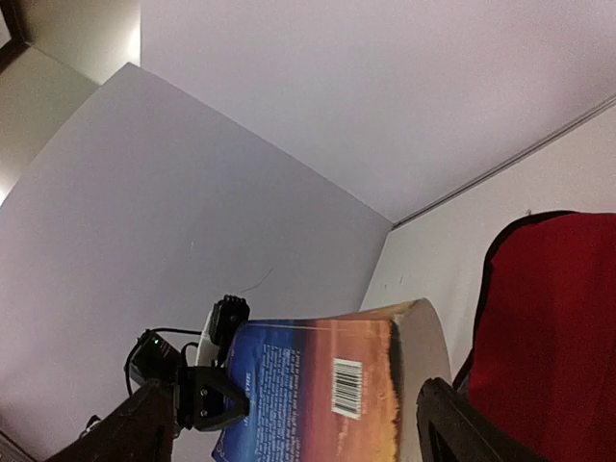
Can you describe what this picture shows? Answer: A thick book with a blue and orange cover sits between dark gripper fingers, with pale flat surfaces behind it, a red item with a black edge on the right, and some black objects with a cable on the left.
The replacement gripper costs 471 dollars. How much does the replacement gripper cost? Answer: 471 dollars
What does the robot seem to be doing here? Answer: It seems to be picking up or moving a book.
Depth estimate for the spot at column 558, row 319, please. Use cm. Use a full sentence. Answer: Along the camera's viewing axis, the spot at column 558, row 319 is 18.9cm out.
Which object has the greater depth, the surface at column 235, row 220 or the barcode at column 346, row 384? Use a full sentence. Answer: Comparing the surface at column 235, row 220 with the barcode at column 346, row 384, the object at greater depth is the surface at column 235, row 220.
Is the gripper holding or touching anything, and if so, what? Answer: It appears to have a thick book with a blue and orange back cover between its dark fingers.
